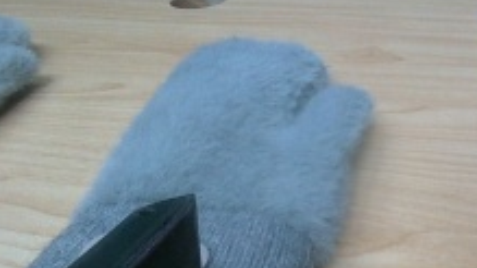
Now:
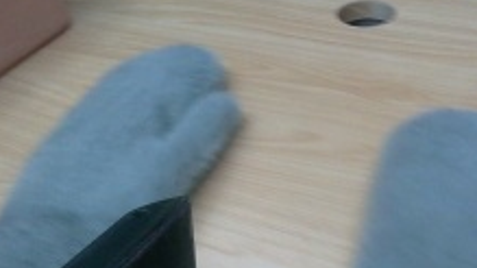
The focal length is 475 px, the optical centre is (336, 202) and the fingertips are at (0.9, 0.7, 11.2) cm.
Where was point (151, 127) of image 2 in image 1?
out of view
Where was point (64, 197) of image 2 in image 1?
out of view
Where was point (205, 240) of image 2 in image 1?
out of view
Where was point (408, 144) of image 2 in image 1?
[191, 61]
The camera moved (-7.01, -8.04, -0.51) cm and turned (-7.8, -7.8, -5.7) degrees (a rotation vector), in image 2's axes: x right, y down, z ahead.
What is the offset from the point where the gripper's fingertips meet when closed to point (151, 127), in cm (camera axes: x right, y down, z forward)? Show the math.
Same point in image 1: out of view, so can't triangulate
Depth by eye ~ 26.2 cm
Right of the camera = (x - centre x) * depth / focal length = (151 - 336) * 26.2 / 475 = -10.2 cm
Down from the camera = (y - centre y) * depth / focal length = (127 - 202) * 26.2 / 475 = -4.1 cm
From the fingertips = (right, down, depth) - fingertips = (-10.2, -4.1, 26.2) - (0.9, 0.7, 11.2) = (-11.1, -4.8, 15.0) cm
Between the fingers? no
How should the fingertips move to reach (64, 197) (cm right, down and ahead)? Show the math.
Same point in image 1: out of view, so can't triangulate
Depth by eye ~ 22.9 cm
Right of the camera = (x - centre x) * depth / focal length = (64 - 336) * 22.9 / 475 = -13.1 cm
Down from the camera = (y - centre y) * depth / focal length = (197 - 202) * 22.9 / 475 = -0.2 cm
From the fingertips = (right, down, depth) - fingertips = (-13.1, -0.2, 22.9) - (0.9, 0.7, 11.2) = (-14.0, -0.9, 11.7) cm
Between the fingers? no
